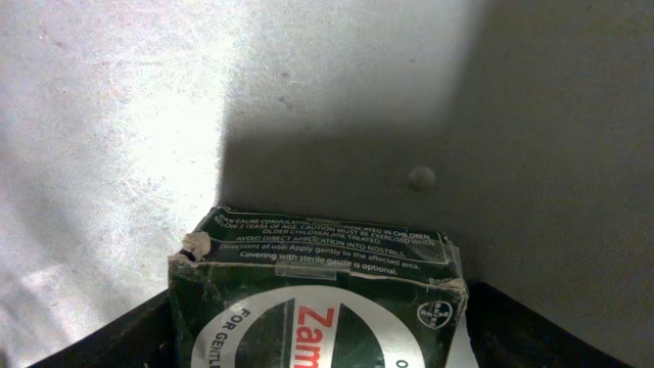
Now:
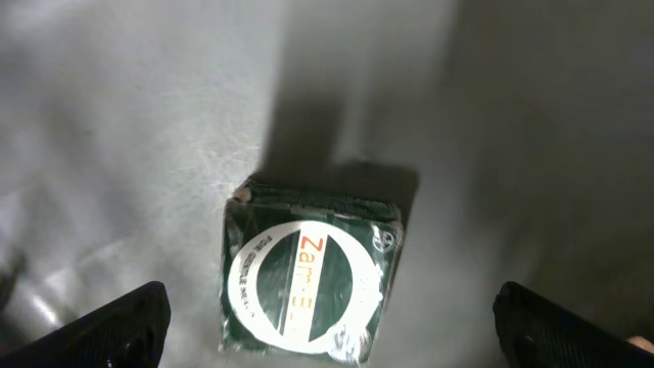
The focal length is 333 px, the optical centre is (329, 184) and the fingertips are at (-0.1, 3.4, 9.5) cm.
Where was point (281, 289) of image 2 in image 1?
out of view
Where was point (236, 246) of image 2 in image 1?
[189, 329]
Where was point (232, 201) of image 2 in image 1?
[178, 260]
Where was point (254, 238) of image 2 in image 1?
[221, 314]
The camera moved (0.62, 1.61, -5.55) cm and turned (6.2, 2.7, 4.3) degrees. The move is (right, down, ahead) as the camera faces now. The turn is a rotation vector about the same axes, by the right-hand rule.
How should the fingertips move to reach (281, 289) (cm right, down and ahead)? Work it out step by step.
In image 1: out of view, so can't triangulate
Estimated depth: about 11.9 cm
Right of the camera = (x - centre x) * depth / focal length = (281 - 329) * 11.9 / 333 = -1.7 cm
Down from the camera = (y - centre y) * depth / focal length = (289 - 184) * 11.9 / 333 = 3.8 cm
Offset = (right, down, depth) - fingertips = (-1.7, 3.8, 11.9) - (-0.1, 3.4, 9.5) = (-1.6, 0.4, 2.4) cm
Would closing now pinch that exact spot? no
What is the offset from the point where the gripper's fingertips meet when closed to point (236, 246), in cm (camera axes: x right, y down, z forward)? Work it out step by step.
In image 1: (189, 329)
Lens distortion: small
Without the rotation = (189, 329) rotated by (-6.2, -2.7, -4.3) degrees = (175, 390)
Parallax in y = 390 - 246 = 144 px
Pixels from centre = 390 - 184 = 206 px
Depth = (focal length * move down - pixels from centre * move ahead) / parallax = (333 * 1.61 - 206 * (-5.55)) / 144 = (536.13 - (-1143.3)) / 144 = 1679.43 / 144 = 11.7 cm
Right of the camera = (x - centre x) * depth / focal length = (236 - 329) * 11.7 / 333 = -3.3 cm
Down from the camera = (y - centre y) * depth / focal length = (246 - 184) * 11.7 / 333 = 2.2 cm
Offset = (right, down, depth) - fingertips = (-3.3, 2.2, 11.7) - (-0.1, 3.4, 9.5) = (-3.2, -1.2, 2.2) cm
Would closing now pinch that exact spot? no
